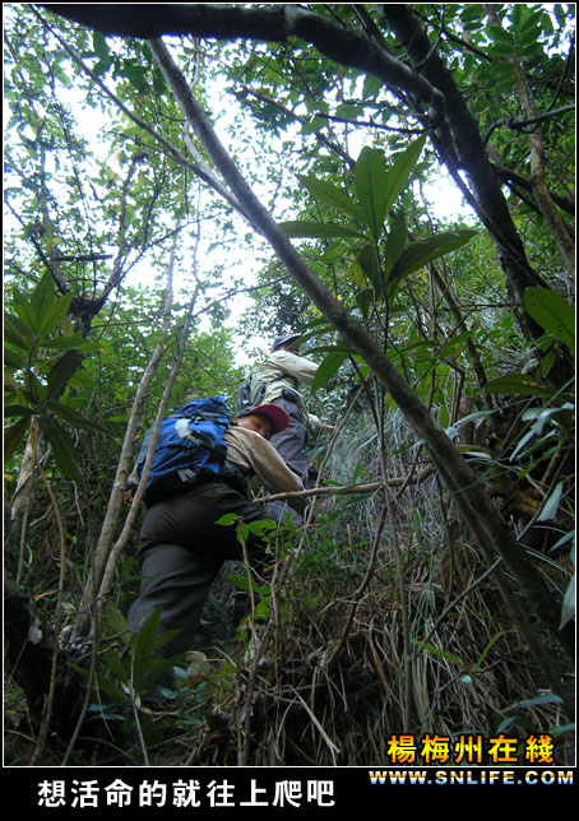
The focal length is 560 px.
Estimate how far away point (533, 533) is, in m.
1.40
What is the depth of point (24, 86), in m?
2.25
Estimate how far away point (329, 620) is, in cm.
140.6
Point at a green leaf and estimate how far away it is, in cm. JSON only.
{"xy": [373, 189], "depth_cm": 104.7}
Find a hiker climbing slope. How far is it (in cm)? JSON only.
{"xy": [197, 530], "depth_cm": 199.0}
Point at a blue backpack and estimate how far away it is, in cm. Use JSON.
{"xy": [186, 448], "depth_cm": 201.9}
